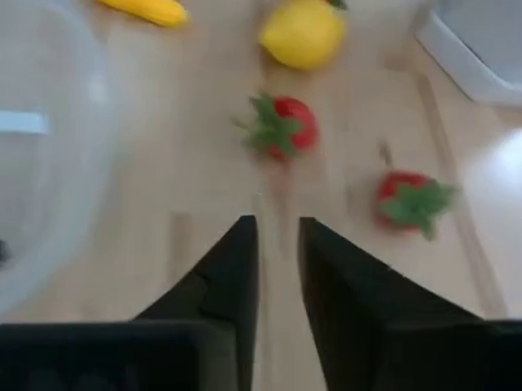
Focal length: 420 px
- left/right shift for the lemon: 21 millimetres right
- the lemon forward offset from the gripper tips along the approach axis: 161 millimetres
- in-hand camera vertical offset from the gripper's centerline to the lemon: 41 millimetres up
